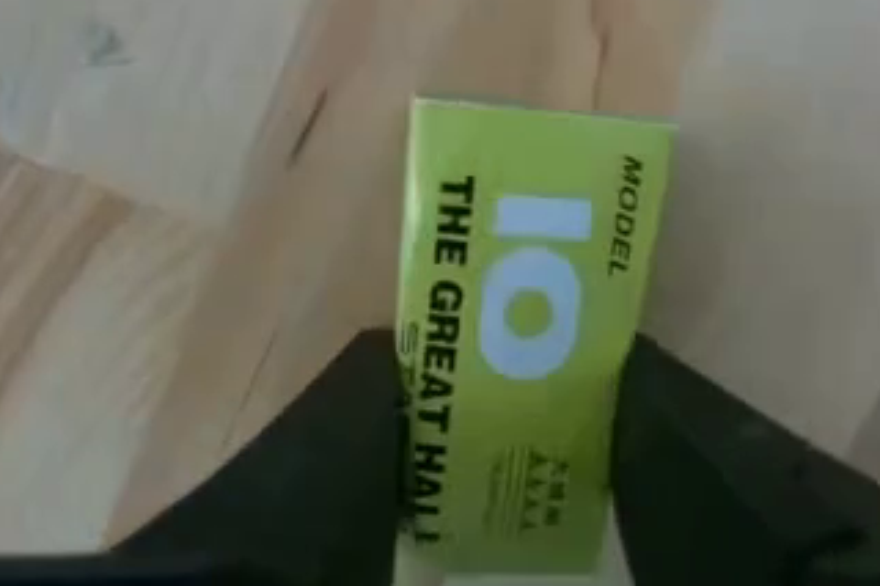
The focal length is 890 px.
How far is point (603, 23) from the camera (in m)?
0.11
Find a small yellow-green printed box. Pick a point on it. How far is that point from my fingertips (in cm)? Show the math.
Where the fingertips would meet: at (505, 373), depth ~ 11.0 cm
Small yellow-green printed box: at (534, 185), depth ~ 8.9 cm
Forward = object depth - fingertip depth = 8.9 - 11.0 = -2.1 cm
Right of the fingertips ~ 0.1 cm
Down from the fingertips ~ -2.2 cm
Total distance = sqrt(forward**2 + right**2 + down**2) = sqrt((-2.1)**2 + 0.1**2 + (-2.2)**2) = 3.0 cm
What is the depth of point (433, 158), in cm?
8.7
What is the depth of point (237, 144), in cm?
10.9
